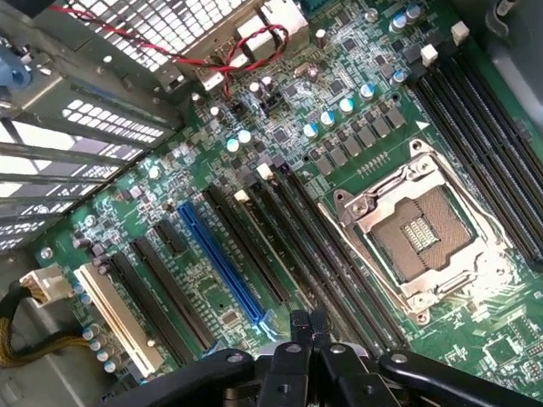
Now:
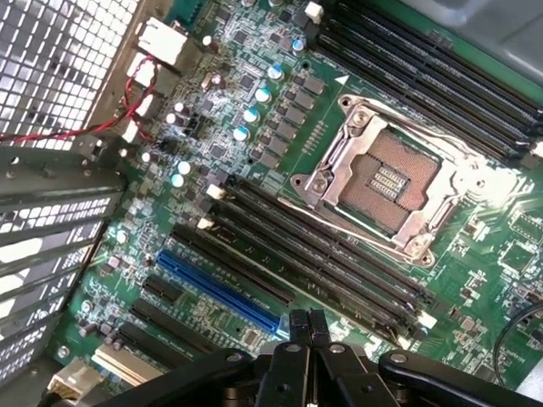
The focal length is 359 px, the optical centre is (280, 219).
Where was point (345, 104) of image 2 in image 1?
[414, 147]
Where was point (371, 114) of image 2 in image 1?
[434, 168]
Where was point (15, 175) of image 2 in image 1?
[104, 73]
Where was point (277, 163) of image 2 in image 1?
[329, 172]
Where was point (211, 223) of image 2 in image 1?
[247, 198]
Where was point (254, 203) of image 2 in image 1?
[292, 197]
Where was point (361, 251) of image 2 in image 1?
[368, 284]
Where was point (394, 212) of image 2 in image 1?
[413, 262]
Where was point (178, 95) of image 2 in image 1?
[269, 69]
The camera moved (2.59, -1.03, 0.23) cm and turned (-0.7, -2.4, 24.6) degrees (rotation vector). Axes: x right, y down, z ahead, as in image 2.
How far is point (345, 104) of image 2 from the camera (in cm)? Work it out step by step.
Match in image 1: (414, 147)
Lens distortion: small
With the camera's turn undone = (414, 147) rotated by (0.7, 2.4, -24.6) degrees = (387, 88)
Parallax in x = 387 - 345 = 42 px
Pixels from centre = 387 - 280 = 107 px
Depth = (focal length * move right - pixels from centre * move ahead) / parallax = (359 * 2.59 - 107 * 0.23) / 42 = (929.81 - 24.61) / 42 = 905.2 / 42 = 21.6 cm
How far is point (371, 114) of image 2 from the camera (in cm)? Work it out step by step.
Match in image 1: (434, 168)
Lens distortion: small
With the camera's turn undone = (434, 168) rotated by (0.7, 2.4, -24.6) degrees = (415, 99)
Parallax in x = 415 - 371 = 44 px
Pixels from centre = 415 - 280 = 135 px
Depth = (focal length * move right - pixels from centre * move ahead) / parallax = (359 * 2.59 - 135 * 0.23) / 44 = (929.81 - 31.05) / 44 = 898.76 / 44 = 20.4 cm
